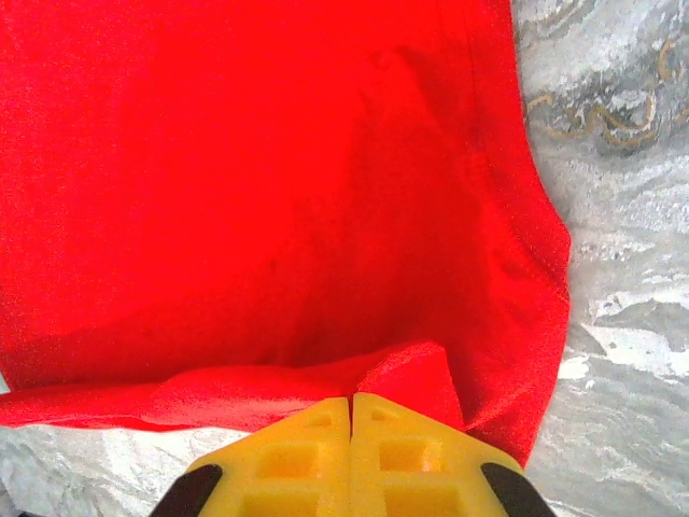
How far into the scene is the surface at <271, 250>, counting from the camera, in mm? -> 225mm
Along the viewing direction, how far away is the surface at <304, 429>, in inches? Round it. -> 3in
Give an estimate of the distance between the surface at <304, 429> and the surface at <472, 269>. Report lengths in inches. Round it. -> 6in
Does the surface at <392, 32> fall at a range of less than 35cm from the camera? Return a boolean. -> True
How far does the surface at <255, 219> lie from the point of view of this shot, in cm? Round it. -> 22cm
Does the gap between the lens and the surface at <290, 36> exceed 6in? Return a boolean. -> True
